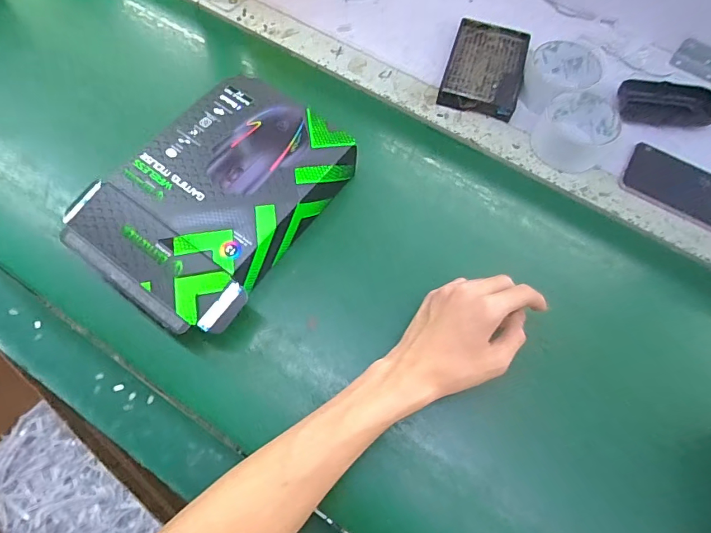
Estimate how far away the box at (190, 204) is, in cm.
43.4
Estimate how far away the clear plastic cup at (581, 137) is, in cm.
49.7
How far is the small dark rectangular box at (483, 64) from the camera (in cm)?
54.1
